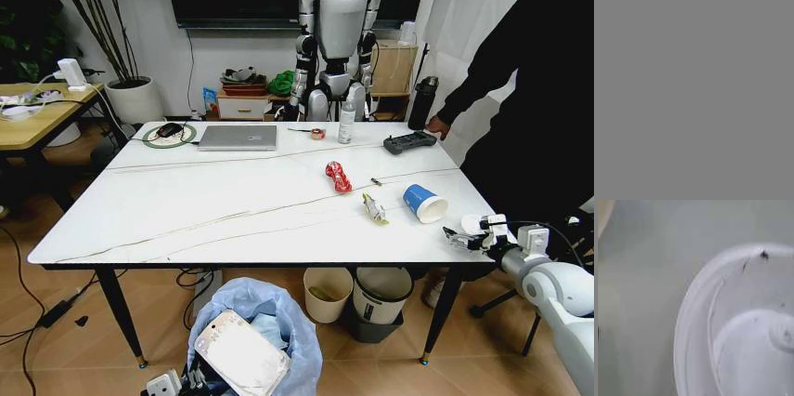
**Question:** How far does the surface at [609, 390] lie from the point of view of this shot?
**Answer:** 0.112 meters

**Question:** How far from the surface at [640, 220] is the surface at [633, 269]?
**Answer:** 0.032 meters

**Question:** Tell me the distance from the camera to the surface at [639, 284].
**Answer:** 0.144 meters

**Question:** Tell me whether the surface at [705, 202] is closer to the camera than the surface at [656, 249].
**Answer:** no

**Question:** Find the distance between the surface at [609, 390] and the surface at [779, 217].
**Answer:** 0.135 meters

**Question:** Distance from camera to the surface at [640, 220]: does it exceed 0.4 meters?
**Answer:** no

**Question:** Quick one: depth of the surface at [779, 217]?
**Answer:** 0.192 meters

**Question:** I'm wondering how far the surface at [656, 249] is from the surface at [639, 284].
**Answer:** 0.022 meters

